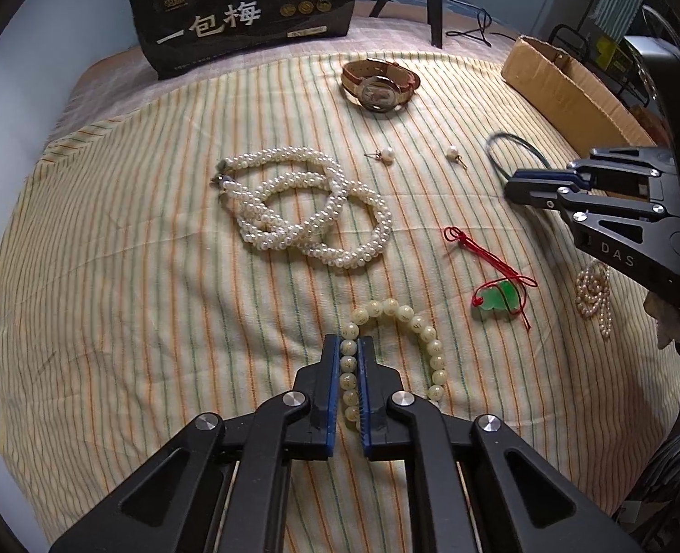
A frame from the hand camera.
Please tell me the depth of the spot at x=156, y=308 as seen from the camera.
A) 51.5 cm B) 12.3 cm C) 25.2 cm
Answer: B
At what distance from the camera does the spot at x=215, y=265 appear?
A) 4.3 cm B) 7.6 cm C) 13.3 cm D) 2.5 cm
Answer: C
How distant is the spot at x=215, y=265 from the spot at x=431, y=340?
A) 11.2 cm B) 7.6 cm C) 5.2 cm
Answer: A
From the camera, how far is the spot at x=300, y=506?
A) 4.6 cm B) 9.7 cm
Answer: B
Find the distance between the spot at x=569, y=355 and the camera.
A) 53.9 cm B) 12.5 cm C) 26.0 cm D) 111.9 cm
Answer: B
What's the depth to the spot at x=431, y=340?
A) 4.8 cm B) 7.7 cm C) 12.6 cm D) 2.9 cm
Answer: C
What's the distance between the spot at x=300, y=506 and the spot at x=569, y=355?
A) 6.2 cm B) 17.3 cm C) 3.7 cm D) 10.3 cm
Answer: B
